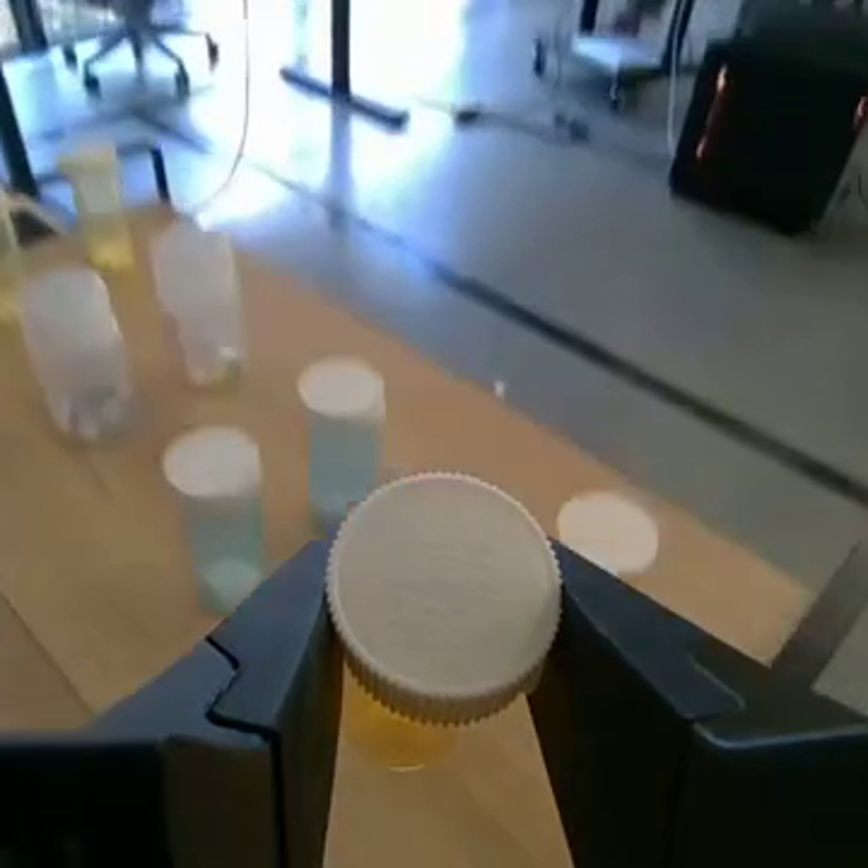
To pick up the white cap seen at column 440, row 567, how wide is it across, in meters?
=> I'd say 0.025 m.
the depth at the white cap seen at column 440, row 567, in meters?
=> Roughly 0.086 m from the viewpoint.
